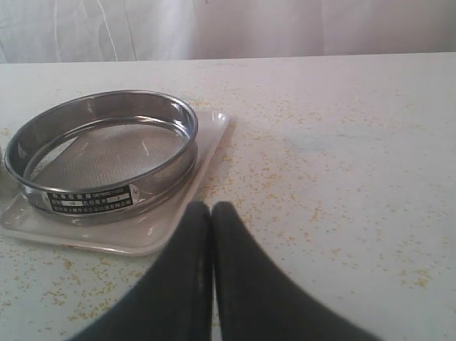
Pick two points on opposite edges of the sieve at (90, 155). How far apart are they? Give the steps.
Real size ≈ 20.0 cm
Edges: (5, 155), (196, 155)
Apparent size = 196 − 5 = 191 px
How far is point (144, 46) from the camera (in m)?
0.834
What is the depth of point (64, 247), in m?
0.381
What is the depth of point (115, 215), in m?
0.389
